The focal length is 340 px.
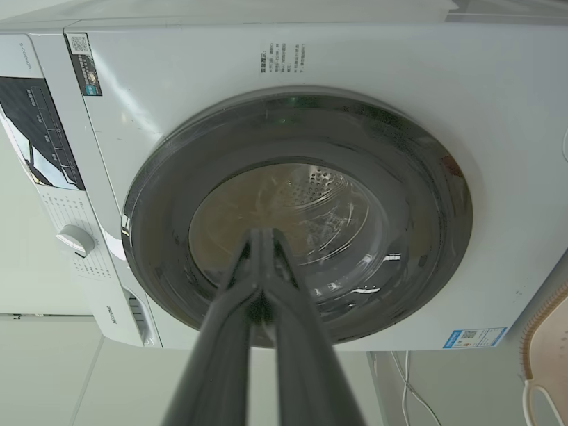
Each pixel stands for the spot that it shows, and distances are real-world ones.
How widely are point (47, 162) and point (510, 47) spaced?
0.562 meters

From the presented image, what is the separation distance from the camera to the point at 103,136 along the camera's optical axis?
15.88 inches

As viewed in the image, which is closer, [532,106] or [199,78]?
[199,78]

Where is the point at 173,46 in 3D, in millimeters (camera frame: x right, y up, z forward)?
(-114, 172, 347)

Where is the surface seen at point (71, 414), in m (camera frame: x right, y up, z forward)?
(-0.752, -0.715, 1.129)

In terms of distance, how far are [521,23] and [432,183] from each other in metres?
0.183

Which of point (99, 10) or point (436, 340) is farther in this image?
point (436, 340)

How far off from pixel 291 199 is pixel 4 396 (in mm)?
1448

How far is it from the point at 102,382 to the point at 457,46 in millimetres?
1467

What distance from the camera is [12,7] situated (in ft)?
2.659

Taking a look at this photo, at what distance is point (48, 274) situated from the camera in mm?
1378

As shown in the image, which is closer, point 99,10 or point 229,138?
point 229,138

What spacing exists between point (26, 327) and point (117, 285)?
1.357m

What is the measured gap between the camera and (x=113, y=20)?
1.176 ft

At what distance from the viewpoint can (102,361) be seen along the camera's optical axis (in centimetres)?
130.8

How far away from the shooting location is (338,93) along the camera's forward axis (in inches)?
14.13

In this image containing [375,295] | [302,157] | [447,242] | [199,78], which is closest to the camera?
[199,78]

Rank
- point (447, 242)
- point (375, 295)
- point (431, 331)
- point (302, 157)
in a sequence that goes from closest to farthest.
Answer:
1. point (302, 157)
2. point (447, 242)
3. point (375, 295)
4. point (431, 331)

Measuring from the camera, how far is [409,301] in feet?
1.922

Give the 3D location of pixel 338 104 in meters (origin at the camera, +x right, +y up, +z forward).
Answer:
(0.054, 0.111, 0.357)

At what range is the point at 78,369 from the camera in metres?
1.275

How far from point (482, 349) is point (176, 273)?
744 mm

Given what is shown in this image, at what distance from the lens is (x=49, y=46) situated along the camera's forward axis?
1.115ft
